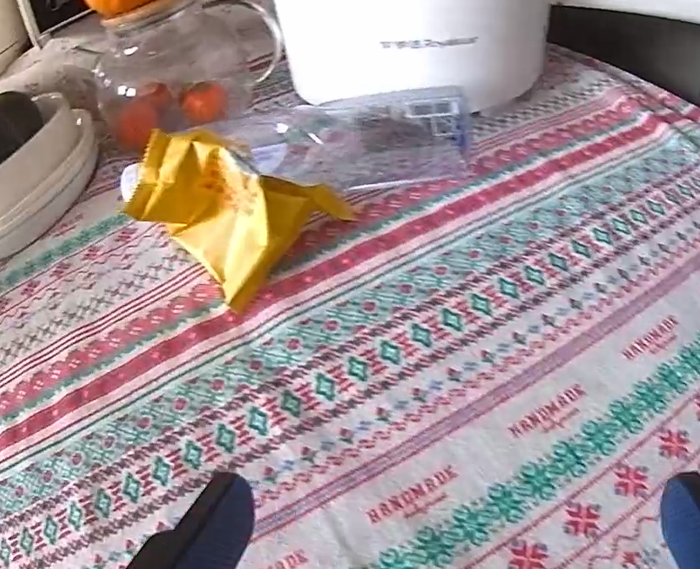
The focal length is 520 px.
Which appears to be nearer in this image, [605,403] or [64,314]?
[605,403]

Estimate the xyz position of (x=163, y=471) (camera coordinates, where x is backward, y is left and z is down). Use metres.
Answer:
(-0.222, 0.090, 0.083)

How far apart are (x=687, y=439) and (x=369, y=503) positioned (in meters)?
0.144

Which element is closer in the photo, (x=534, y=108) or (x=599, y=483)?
(x=599, y=483)

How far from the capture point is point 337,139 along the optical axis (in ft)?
0.967

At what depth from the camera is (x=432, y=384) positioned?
0.233 meters

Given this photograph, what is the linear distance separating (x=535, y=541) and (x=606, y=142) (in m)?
0.290

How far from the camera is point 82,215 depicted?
1.230 feet

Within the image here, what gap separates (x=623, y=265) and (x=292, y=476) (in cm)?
20.7

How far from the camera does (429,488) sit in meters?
0.199

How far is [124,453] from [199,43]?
31.6cm

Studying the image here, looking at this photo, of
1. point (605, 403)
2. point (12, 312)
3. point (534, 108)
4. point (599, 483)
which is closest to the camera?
point (599, 483)

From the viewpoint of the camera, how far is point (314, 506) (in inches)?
7.92

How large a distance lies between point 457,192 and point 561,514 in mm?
207

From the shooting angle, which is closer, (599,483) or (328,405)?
(599,483)

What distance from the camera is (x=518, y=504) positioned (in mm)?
187

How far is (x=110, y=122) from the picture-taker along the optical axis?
1.310ft

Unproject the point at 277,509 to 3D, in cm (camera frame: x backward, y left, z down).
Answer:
(-20.2, 3.3, 9.2)

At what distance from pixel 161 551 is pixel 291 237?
223 millimetres

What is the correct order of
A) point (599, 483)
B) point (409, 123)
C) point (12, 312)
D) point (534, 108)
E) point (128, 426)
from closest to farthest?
1. point (599, 483)
2. point (128, 426)
3. point (409, 123)
4. point (12, 312)
5. point (534, 108)

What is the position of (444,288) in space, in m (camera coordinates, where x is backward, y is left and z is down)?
(-0.270, -0.049, 0.002)

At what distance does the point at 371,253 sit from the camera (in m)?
0.296

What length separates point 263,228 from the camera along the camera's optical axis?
27.1 cm
